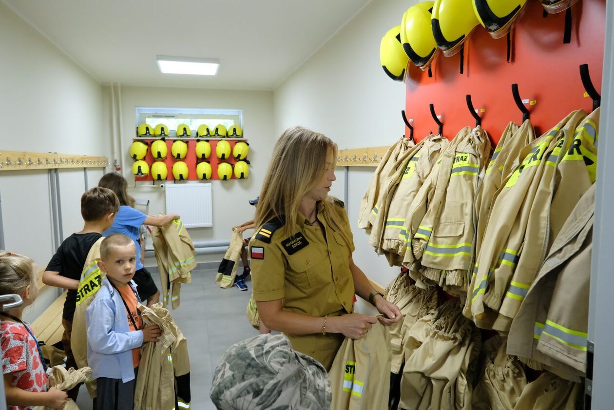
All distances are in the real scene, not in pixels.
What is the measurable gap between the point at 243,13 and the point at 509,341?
3.04 metres

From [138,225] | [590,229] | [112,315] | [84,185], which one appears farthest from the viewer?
[84,185]

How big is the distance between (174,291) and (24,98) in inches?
78.5

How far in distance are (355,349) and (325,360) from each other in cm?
16

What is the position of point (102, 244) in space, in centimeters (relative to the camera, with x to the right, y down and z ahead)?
(-98, 19, 188)

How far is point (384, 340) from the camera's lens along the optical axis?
1352 mm

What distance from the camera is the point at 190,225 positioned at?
6.29m

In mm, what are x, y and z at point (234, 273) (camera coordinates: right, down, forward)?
(-675, 632, 3629)

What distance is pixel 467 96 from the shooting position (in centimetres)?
184

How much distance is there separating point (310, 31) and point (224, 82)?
254 cm

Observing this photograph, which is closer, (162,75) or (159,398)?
(159,398)

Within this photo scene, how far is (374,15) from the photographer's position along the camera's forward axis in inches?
118

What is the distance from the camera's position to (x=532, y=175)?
132cm

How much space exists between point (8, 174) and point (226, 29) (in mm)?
2127

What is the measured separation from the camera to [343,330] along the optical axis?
1311mm

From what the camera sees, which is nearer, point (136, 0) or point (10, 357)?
point (10, 357)

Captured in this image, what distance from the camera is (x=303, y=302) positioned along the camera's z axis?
139 centimetres

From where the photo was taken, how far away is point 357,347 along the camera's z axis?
51.4 inches

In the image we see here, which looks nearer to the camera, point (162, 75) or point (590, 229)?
point (590, 229)

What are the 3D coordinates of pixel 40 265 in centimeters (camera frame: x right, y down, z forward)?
(-230, 52, 337)

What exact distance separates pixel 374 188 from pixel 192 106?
182 inches

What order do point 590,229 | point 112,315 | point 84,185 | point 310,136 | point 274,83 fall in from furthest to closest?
point 274,83 > point 84,185 > point 112,315 > point 310,136 > point 590,229

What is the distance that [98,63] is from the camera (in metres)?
4.71
